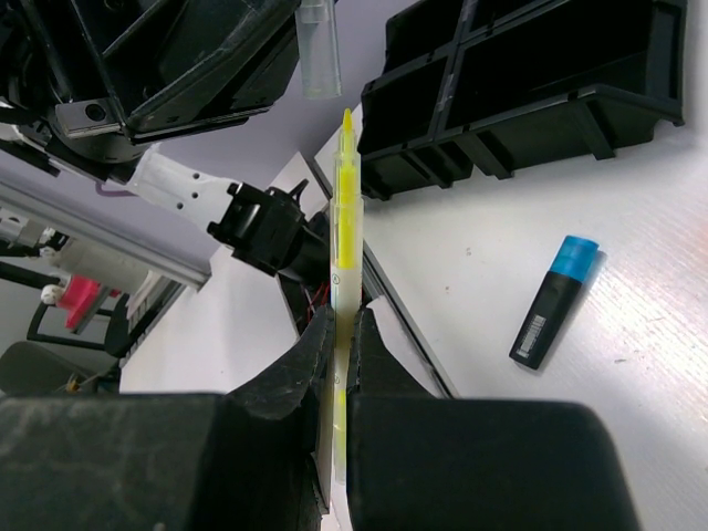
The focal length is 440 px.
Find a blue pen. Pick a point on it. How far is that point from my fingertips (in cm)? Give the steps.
Where the fingertips would meet: pixel (346, 318), depth ≈ 14.9 cm
Blue pen: pixel (556, 295), depth ≈ 31.8 cm
Ahead = object depth - fingertip depth = 31.8 - 14.9 = 16.9 cm
Right of the fingertips ≈ 14.8 cm
Down from the fingertips ≈ 0.6 cm
Straight-line distance = √(ahead² + right² + down²) = √(16.9² + 14.8² + 0.6²) = 22.5 cm
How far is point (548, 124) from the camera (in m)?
0.339
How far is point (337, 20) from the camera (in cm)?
66.0
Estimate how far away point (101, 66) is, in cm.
13.6
